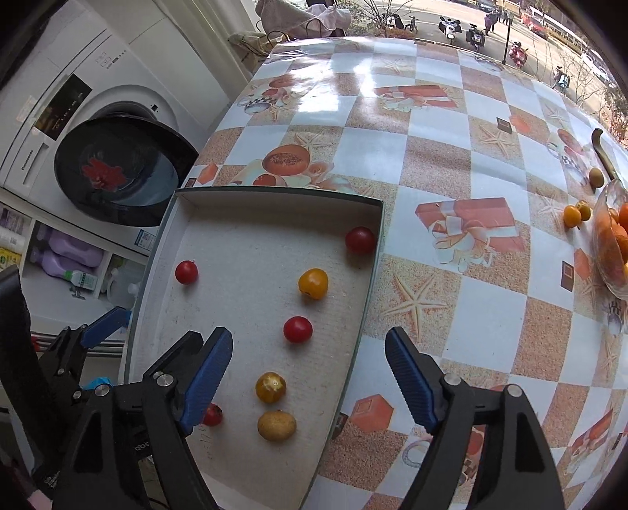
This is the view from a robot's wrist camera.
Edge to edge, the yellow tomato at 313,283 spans 0.021 metres.
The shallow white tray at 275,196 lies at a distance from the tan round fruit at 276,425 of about 0.173 metres.
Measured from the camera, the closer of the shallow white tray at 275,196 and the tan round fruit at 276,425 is the tan round fruit.
